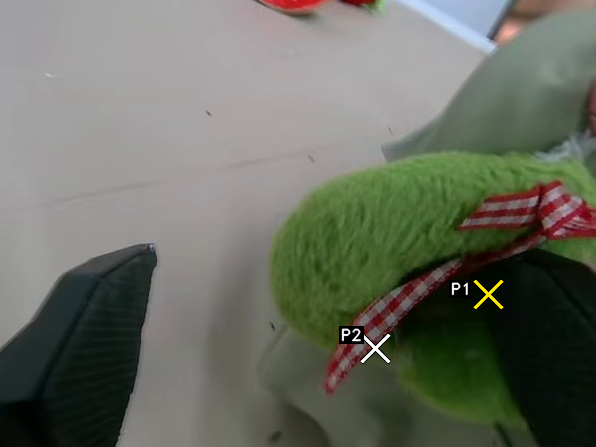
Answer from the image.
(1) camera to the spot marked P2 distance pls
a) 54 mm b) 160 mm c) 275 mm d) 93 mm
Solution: d
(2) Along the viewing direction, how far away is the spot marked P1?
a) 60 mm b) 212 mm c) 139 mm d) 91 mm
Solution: d
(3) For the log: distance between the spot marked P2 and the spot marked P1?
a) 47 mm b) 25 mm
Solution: b
